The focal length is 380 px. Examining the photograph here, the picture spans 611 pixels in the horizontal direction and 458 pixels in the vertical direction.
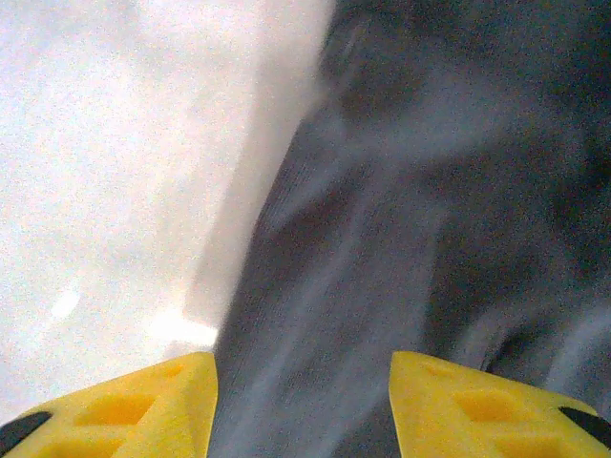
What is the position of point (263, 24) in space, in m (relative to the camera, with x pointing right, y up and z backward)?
(-0.009, 0.053, -0.096)

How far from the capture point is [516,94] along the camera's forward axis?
0.111m

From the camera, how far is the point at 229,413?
0.428 ft

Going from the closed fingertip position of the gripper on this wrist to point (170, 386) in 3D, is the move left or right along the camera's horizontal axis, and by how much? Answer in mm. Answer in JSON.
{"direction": "left", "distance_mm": 26}

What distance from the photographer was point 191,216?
0.108m

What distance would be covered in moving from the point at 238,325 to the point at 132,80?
3.04 inches

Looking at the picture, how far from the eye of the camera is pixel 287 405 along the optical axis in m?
0.133

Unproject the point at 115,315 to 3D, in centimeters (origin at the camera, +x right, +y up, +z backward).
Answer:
(-5.6, -2.6, -11.4)

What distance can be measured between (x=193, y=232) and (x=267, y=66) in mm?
51

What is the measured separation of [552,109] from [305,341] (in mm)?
107

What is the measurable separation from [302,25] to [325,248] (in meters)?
0.063

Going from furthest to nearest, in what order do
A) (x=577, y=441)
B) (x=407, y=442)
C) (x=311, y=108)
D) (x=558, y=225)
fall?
1. (x=558, y=225)
2. (x=311, y=108)
3. (x=407, y=442)
4. (x=577, y=441)

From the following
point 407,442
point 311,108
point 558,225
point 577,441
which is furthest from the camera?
point 558,225

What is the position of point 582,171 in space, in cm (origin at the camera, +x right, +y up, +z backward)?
(9.3, 1.9, -12.1)

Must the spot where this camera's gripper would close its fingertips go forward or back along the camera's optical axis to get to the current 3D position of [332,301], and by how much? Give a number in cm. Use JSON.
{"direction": "forward", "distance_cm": 3.0}

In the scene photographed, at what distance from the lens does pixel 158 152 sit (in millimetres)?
102

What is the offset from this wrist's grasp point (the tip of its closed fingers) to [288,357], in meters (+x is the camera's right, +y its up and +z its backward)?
(-0.005, -0.008, -0.034)

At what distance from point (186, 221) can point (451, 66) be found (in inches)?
3.45

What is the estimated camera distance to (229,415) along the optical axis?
131mm

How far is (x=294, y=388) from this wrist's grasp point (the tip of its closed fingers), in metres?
0.044

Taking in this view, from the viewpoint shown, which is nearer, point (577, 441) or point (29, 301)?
point (577, 441)

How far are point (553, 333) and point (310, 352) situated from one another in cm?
9.2

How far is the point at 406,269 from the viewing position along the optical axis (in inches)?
4.86

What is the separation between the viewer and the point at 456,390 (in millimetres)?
70

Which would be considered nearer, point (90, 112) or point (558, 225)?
point (90, 112)

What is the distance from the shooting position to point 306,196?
0.363 ft
